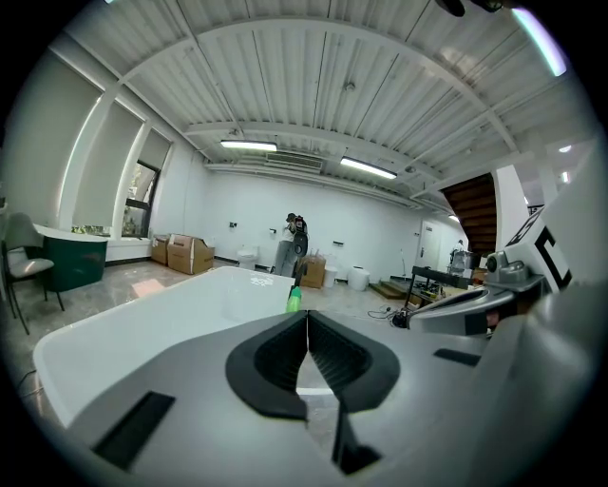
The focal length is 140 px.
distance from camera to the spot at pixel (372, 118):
1.57m
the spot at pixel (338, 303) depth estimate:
2.30m
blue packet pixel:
not found
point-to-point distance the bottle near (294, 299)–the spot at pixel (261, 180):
3.80m
